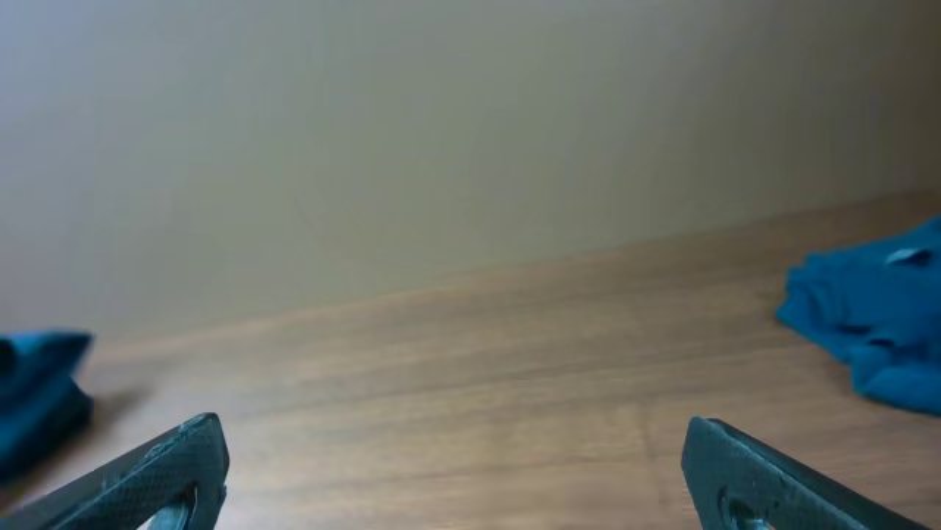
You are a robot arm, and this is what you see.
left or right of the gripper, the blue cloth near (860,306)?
That's right.
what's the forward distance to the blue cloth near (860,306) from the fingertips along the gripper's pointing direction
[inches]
That'd be 9.7 in.
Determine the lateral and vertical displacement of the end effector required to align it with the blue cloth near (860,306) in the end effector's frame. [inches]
It's 11.9 in right and 4.3 in down.
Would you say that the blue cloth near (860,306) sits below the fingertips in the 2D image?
No.
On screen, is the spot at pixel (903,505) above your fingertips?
No.
